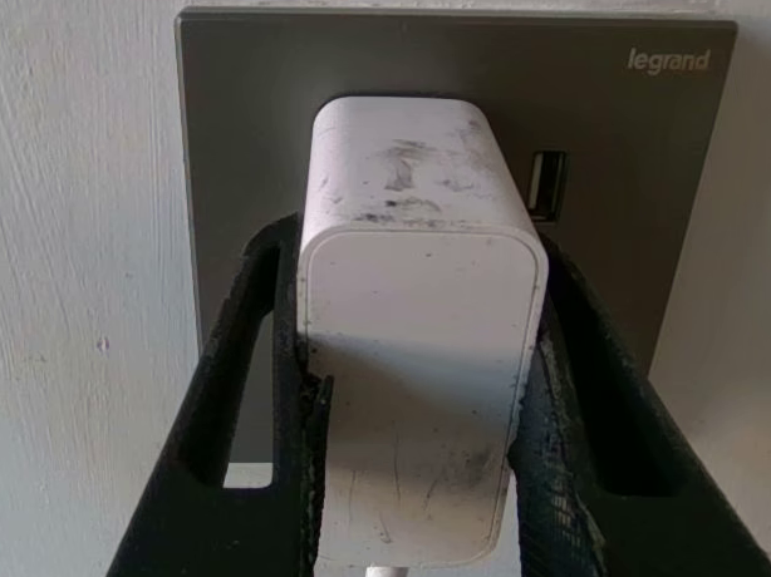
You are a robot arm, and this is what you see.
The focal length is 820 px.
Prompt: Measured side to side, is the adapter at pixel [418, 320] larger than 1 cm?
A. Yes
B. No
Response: A

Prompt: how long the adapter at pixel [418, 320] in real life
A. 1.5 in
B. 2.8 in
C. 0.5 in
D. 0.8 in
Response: B

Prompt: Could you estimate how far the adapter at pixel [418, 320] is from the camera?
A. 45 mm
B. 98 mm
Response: B

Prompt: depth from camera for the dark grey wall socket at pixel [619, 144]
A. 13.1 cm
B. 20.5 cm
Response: A

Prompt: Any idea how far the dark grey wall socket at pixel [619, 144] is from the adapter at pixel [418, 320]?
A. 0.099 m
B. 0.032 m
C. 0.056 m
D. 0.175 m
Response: C

